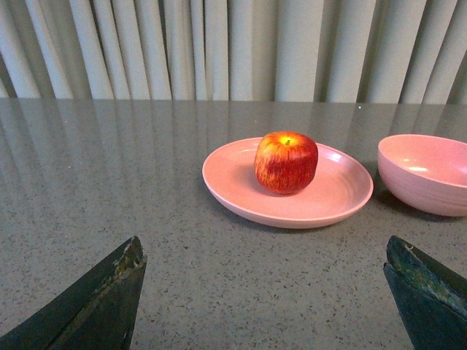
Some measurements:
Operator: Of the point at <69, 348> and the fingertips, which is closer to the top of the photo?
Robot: The fingertips are nearer the top of the photo than the point at <69, 348>.
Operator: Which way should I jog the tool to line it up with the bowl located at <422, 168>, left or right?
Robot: right
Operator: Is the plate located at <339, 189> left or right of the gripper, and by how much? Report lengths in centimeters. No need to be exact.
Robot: 12 centimeters to the right.
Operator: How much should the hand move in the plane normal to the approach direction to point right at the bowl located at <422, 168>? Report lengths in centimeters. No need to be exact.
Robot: To line the gripper up with the bowl located at <422, 168> in its own frame, it should move 24 centimeters to the right and 11 centimeters down.
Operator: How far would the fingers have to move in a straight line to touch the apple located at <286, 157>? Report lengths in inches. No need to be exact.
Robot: Looks like 8 inches.
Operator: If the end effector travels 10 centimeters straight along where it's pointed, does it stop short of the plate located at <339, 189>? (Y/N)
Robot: Y.
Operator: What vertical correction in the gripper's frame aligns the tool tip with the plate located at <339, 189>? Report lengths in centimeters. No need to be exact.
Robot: Move the gripper 11 centimeters down.
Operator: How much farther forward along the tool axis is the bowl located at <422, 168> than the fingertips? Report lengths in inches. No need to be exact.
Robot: Still 10 inches.
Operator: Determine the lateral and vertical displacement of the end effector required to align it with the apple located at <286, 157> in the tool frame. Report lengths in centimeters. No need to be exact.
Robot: Move the gripper 5 centimeters to the right and 6 centimeters down.
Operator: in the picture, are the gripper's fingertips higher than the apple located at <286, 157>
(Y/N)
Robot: N.
